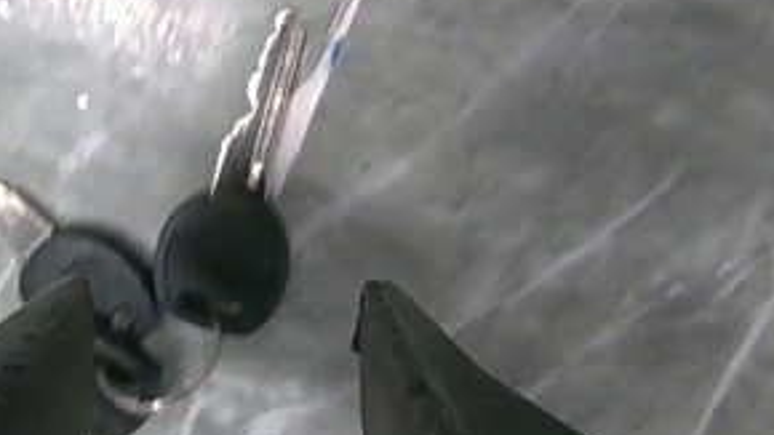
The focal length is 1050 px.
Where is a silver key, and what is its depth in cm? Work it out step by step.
Pixel: (246, 153)
Endpoints: (240, 186), (285, 10)
Size in the image = √((285 - 240)² + (186 - 10)²) = 182 px
Real size ≈ 3.0 cm
Distance from the camera = focal length × real size / size in the image = 1050 × 3.0 / 182 = 17.3 cm
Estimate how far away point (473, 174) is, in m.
0.167
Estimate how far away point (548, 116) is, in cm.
16.2
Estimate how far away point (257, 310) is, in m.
0.174
